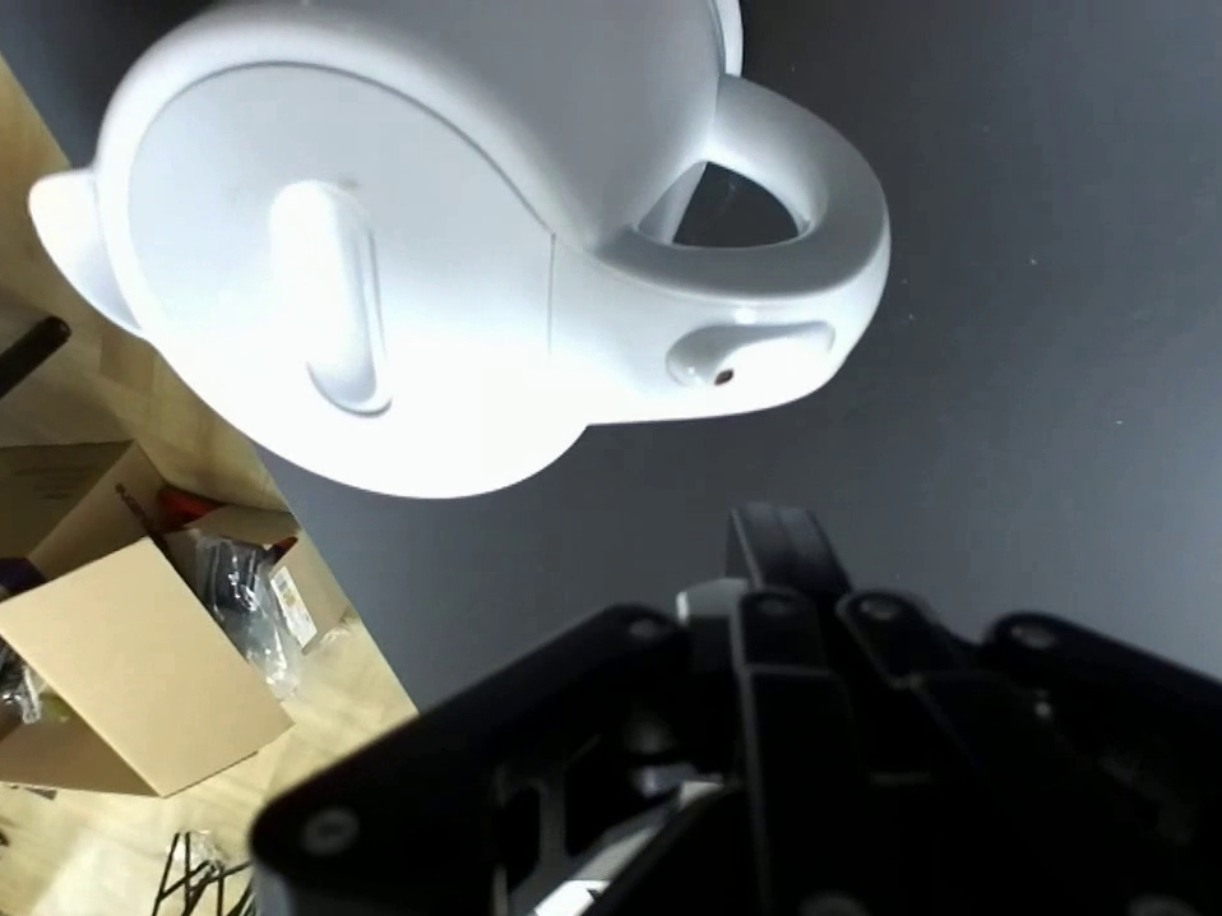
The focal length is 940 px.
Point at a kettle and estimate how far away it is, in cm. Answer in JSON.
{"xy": [368, 214], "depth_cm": 19.0}
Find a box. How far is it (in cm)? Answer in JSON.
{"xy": [5, 537], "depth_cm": 161.2}
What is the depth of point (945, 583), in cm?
47.7
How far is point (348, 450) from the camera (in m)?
0.24
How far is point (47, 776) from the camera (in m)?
1.89
